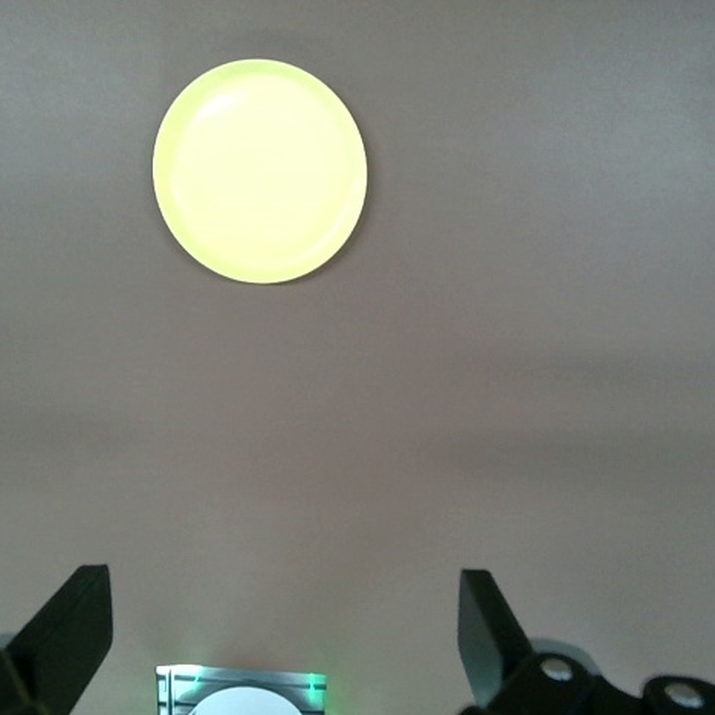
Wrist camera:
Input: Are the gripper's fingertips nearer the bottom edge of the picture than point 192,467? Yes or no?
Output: yes
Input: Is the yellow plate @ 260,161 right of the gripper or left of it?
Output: left
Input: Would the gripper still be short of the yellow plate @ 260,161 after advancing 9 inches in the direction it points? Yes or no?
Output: yes
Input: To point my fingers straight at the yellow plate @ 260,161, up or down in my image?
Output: up
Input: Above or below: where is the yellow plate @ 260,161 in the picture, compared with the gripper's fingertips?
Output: above
